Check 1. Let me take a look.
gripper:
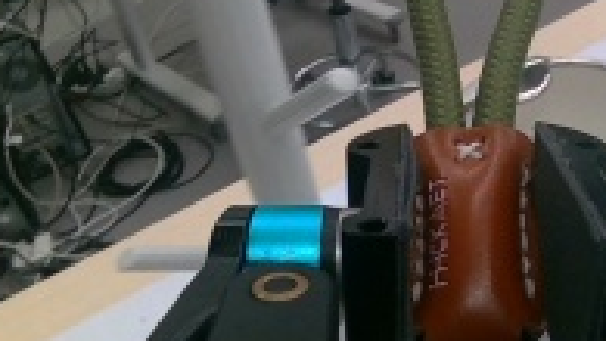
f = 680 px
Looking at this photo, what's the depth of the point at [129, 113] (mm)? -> roughly 1838 mm
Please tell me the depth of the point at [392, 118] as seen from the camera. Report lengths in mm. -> roughly 548 mm
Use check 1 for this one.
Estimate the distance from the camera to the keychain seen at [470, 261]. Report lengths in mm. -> roughly 90 mm
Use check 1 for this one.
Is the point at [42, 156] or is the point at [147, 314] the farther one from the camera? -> the point at [42, 156]
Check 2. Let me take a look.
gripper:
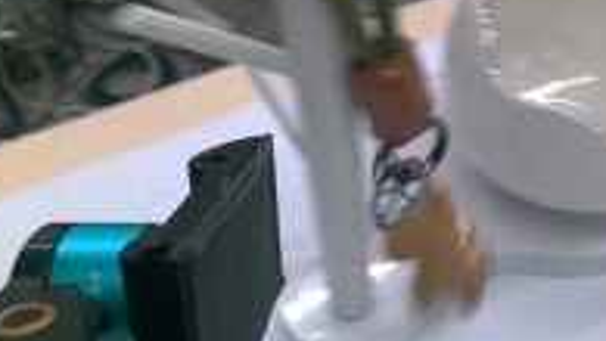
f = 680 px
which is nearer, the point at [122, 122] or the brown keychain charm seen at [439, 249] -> the brown keychain charm seen at [439, 249]
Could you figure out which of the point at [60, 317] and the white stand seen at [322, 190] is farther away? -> the white stand seen at [322, 190]
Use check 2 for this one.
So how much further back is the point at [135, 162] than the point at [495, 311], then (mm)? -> roughly 107 mm
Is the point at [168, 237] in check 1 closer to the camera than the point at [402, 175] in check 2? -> no
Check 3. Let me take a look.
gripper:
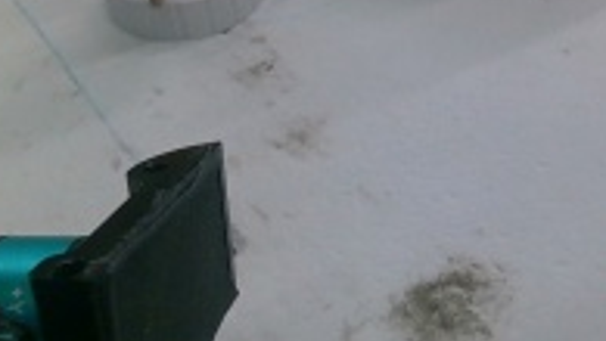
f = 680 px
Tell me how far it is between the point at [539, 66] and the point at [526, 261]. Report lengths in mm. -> roughly 87 mm
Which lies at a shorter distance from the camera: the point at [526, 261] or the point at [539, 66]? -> the point at [526, 261]
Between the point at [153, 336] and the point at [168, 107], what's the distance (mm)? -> roughly 160 mm
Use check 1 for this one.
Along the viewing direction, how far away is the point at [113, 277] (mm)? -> roughly 461 mm
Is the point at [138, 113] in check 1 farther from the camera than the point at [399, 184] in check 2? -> yes
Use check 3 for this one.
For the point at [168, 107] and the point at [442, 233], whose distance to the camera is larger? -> the point at [168, 107]
